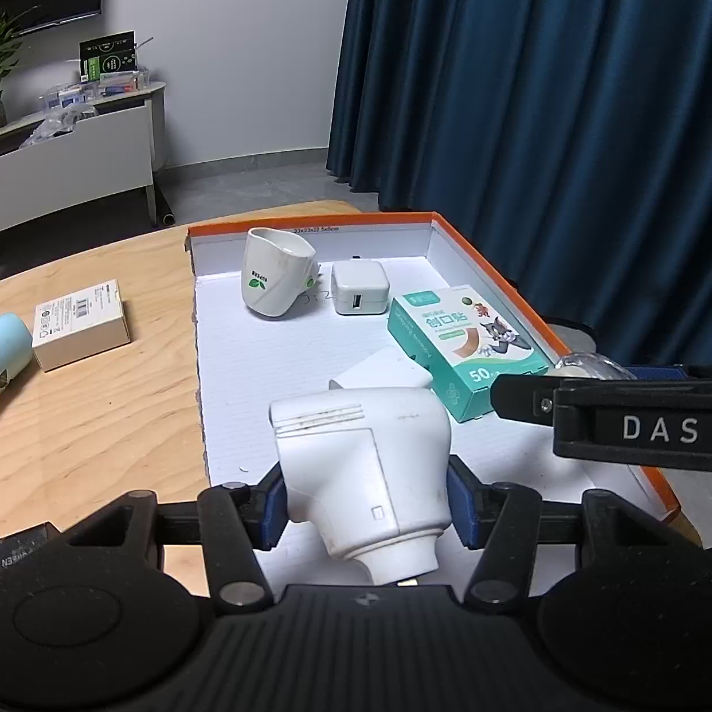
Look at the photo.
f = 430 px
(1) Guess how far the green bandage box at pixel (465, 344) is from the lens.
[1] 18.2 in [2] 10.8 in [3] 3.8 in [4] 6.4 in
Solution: [2] 10.8 in
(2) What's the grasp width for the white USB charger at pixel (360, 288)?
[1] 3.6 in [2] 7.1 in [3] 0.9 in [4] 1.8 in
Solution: [4] 1.8 in
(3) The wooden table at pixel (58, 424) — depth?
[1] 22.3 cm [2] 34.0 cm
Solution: [1] 22.3 cm
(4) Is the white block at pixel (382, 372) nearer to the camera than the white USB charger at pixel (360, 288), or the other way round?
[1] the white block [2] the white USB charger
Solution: [1] the white block
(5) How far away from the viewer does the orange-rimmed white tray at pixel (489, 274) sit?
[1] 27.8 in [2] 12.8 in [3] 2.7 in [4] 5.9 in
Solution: [2] 12.8 in
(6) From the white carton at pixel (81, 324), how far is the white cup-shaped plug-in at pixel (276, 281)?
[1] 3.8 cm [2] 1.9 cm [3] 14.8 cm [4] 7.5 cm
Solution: [3] 14.8 cm
